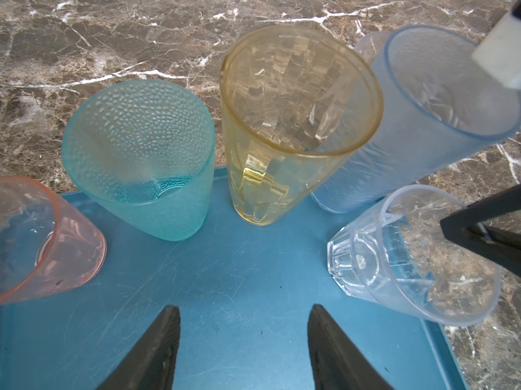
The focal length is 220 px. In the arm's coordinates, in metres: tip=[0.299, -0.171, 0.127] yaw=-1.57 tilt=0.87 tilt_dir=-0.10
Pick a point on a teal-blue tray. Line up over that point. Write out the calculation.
Teal-blue tray: pixel (237, 287)
Spot straight below the gripper: (226, 306)
Offset right in the picture ≈ 0.009 m
Offset up in the picture ≈ 0.016 m
Picture right, in the arm's axes = (cos(yaw), sin(yaw)) = (cos(-1.57), sin(-1.57)) = (0.001, -1.000)
Picture up, in the arm's axes = (-sin(yaw), cos(yaw)) = (1.000, 0.001)
Move = offset right × picture right + offset up × picture up = 0.009 × (0.001, -1.000) + 0.016 × (1.000, 0.001) = (0.016, -0.009) m
Goal = tip + move = (0.299, -0.171) + (0.016, -0.009) = (0.315, -0.180) m
Distance to move = √(0.016² + (-0.009)²) = 0.018 m
Lined up already (within 0.02 m)? 0.018 < 0.02, so yes
